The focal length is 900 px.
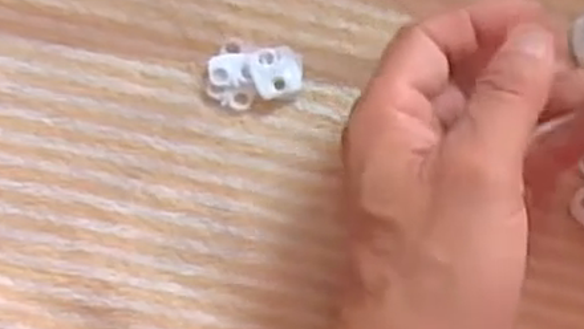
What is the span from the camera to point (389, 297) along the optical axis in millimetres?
252

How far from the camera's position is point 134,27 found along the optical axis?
35.5 centimetres

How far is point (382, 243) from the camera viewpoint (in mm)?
260

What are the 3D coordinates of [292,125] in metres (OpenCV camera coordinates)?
(0.000, -0.015, 0.344)

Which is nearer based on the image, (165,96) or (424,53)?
(424,53)

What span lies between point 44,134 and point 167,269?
6.8 cm

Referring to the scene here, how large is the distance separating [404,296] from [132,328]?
119mm

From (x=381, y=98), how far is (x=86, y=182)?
0.399 ft

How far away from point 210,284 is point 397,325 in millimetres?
106

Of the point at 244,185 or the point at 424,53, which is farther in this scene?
the point at 244,185

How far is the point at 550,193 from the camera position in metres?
0.343

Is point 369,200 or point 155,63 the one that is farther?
point 155,63

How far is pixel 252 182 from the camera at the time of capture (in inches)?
13.40

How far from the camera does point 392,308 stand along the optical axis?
0.251 metres

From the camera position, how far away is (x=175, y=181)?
34.0cm

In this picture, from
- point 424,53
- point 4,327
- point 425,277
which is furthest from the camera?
point 4,327

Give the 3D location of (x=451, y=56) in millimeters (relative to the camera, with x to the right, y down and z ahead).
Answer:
(54, -37, 304)

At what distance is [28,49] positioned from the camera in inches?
13.73

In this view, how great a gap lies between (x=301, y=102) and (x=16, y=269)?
121mm

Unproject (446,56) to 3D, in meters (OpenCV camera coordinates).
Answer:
(0.052, -0.037, 0.303)

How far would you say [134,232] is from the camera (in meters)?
0.336

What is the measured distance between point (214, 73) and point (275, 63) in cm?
2.3

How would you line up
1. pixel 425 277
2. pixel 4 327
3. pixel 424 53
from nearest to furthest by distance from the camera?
pixel 425 277 < pixel 424 53 < pixel 4 327
